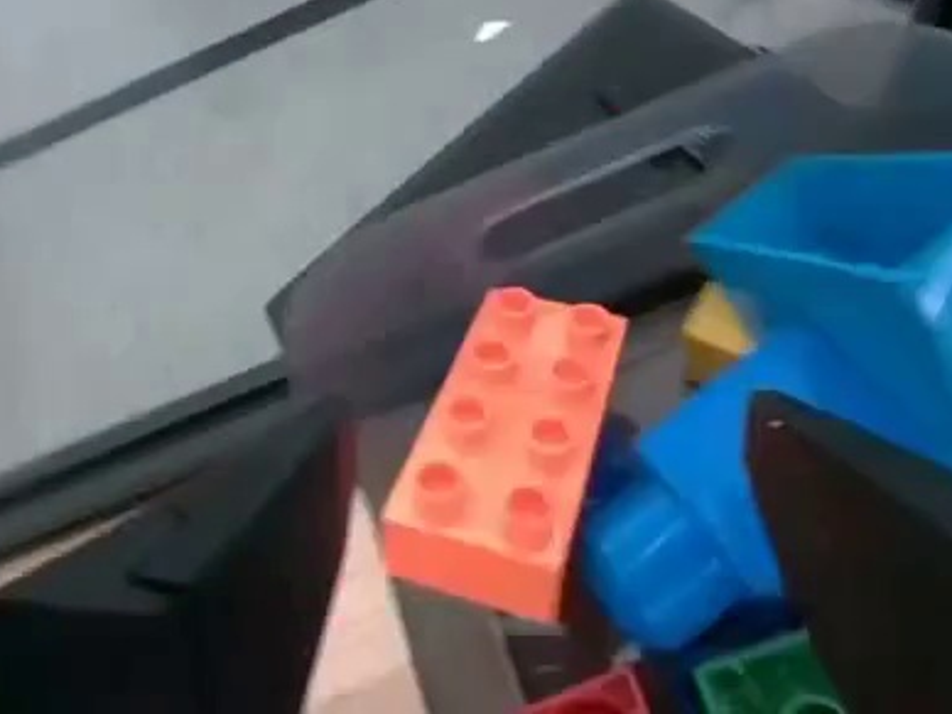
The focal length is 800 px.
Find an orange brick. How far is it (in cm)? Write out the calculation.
Pixel: (501, 442)
Endpoints: (423, 429), (590, 468)
Apparent span = √((590 - 423)² + (468 - 429)²) = 171 px
True span ≈ 2.9 cm
Distance = focal length · true span / apparent span = 800 · 2.9 / 171 = 13.6 cm
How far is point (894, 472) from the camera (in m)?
0.08
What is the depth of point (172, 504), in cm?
7.3
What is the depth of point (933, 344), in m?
0.11
